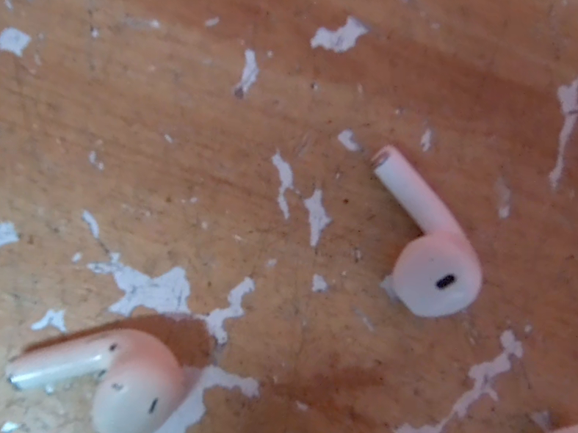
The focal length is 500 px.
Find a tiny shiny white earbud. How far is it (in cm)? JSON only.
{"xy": [142, 389], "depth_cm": 8.5}
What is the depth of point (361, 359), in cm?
10.3
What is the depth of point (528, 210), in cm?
10.7
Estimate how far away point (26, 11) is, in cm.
9.7
